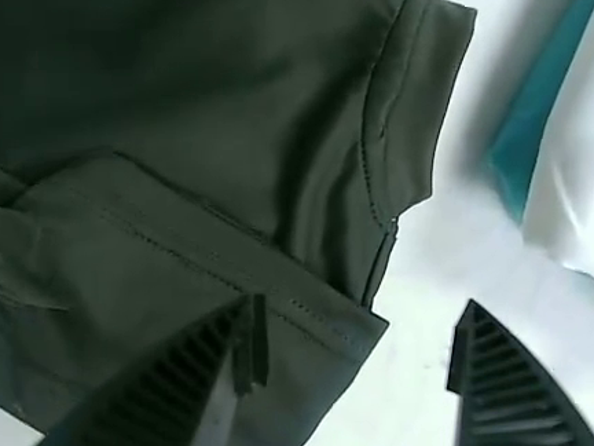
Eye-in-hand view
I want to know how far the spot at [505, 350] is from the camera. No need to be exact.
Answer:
It's roughly 110 millimetres from the lens.
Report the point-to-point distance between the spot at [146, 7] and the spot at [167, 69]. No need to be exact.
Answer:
Best guess: 22 millimetres.
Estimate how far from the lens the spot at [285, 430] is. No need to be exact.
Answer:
It's about 233 millimetres away.
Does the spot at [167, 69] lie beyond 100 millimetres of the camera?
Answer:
Yep
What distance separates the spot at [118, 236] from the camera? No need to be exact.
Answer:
I'd say 219 millimetres.
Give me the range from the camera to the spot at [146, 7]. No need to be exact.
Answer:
216 millimetres, roughly.
